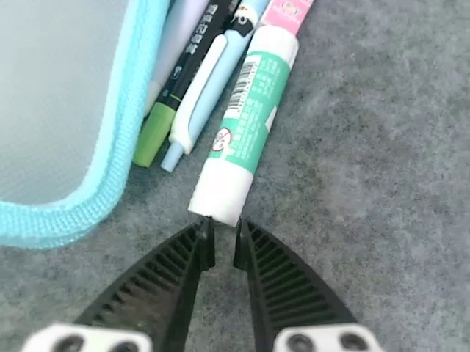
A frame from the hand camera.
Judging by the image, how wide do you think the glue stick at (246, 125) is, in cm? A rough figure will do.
about 2 cm
